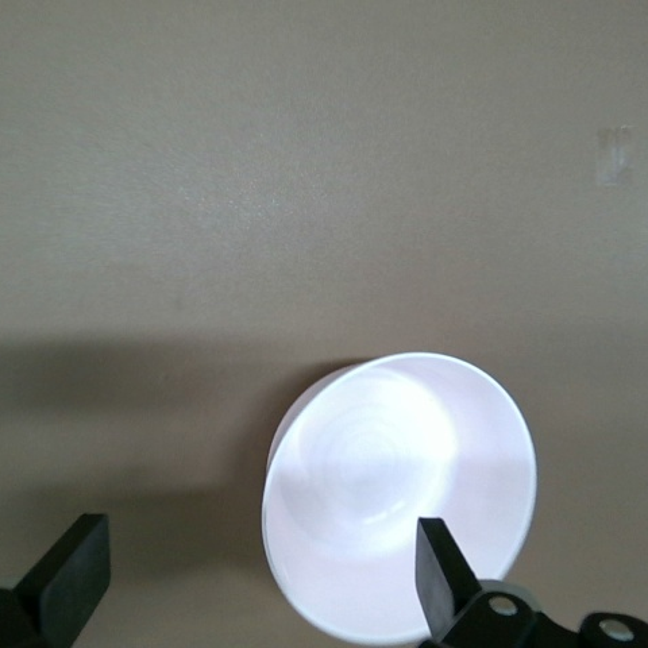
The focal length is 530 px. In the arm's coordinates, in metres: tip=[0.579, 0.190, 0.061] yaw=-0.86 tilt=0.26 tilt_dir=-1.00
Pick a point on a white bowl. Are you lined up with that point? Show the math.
White bowl: at (398, 439)
Where the gripper would land: (235, 455)
Offset right in the image ≈ 0.076 m
Offset up in the image ≈ -0.001 m
Image right, in the arm's axes = (cos(yaw), sin(yaw)) = (cos(-0.86), sin(-0.86)) = (0.652, -0.758)
Image up, in the arm's axes = (-sin(yaw), cos(yaw)) = (0.758, 0.652)
Move = offset right × image right + offset up × image up = 0.076 × (0.652, -0.758) + (-0.001) × (0.758, 0.652) = (0.049, -0.058) m
New position = tip + move = (0.579, 0.190) + (0.049, -0.058) = (0.628, 0.132) m
Distance to move = √(0.049² + (-0.058)²) = 0.076 m
Lined up (within 0.02 m)? 0.076 ≥ 0.02, so no
